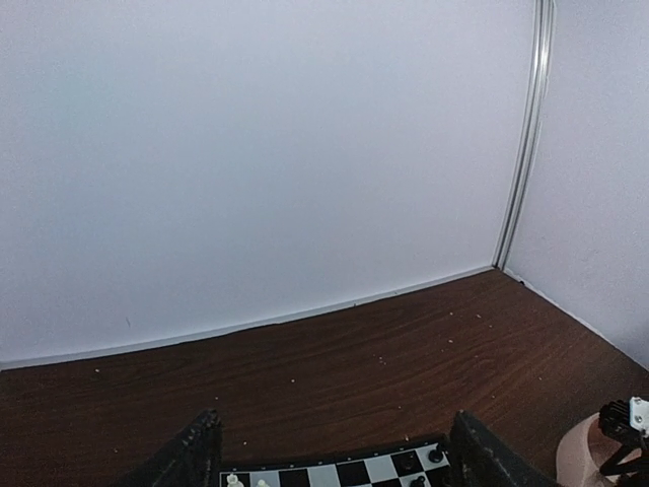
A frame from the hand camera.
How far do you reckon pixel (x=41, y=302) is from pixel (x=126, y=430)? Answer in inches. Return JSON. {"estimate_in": 10.0}
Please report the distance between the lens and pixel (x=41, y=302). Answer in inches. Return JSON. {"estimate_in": 15.8}
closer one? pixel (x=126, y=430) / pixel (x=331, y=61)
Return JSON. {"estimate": "pixel (x=126, y=430)"}
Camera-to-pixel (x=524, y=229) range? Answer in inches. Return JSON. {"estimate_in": 31.2}
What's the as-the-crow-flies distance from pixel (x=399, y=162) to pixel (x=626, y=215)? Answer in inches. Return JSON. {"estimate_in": 20.0}
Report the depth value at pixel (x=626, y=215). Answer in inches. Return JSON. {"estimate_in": 21.0}
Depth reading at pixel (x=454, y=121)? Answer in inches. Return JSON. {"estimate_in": 24.2}
